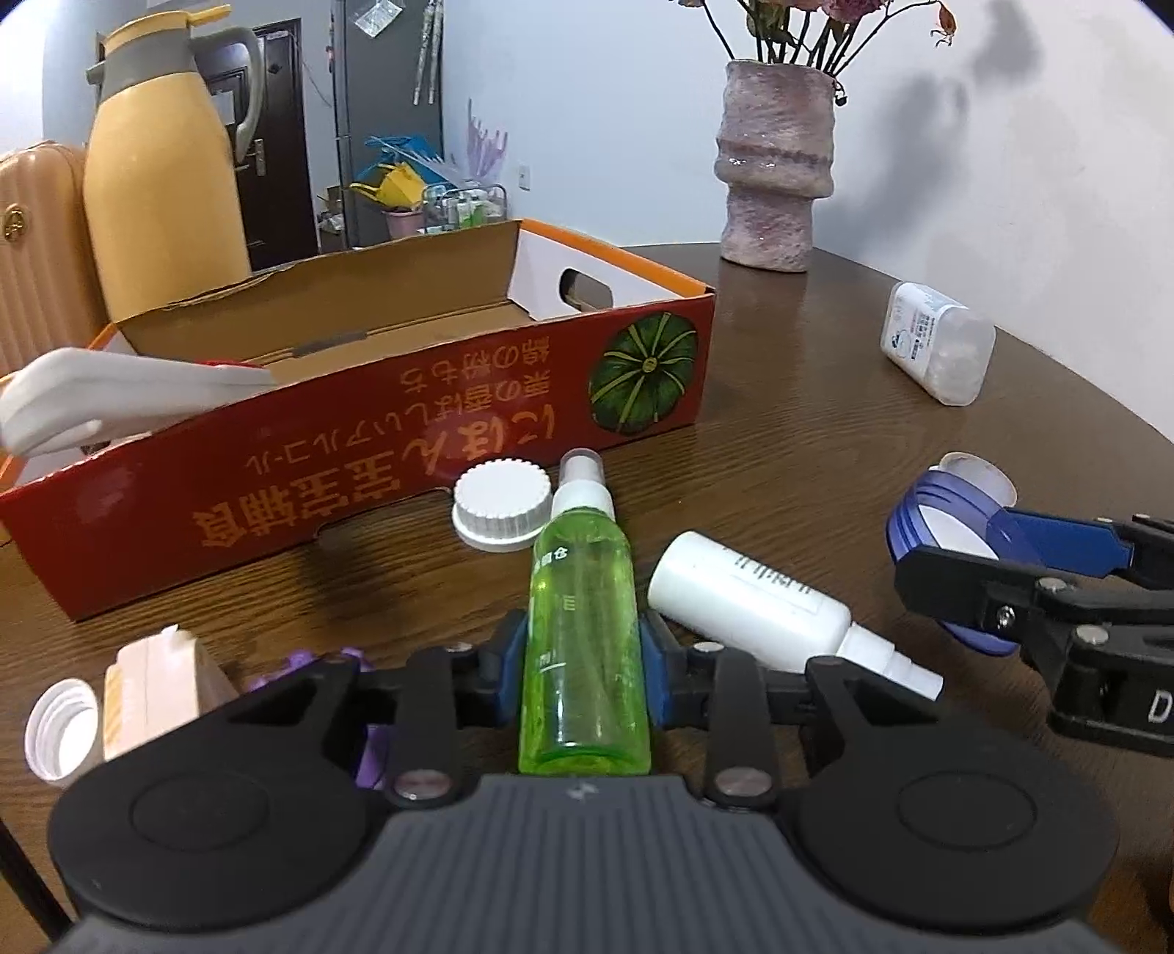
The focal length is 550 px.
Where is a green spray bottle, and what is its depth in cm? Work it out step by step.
Pixel: (584, 610)
Endpoints: (528, 613), (638, 613)
Size in the image = 638 - 528 = 110 px
Physical size ≈ 2.8 cm
Depth = focal length · physical size / size in the image = 550 · 2.8 / 110 = 14.0 cm
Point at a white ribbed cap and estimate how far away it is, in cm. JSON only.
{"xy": [501, 505], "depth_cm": 20.2}
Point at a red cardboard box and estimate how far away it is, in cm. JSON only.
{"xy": [367, 470], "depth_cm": 19.9}
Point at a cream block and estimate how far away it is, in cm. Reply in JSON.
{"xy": [158, 683], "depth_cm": 10.4}
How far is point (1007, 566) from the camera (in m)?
0.10
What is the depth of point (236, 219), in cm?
35.1
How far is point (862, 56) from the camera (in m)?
0.50
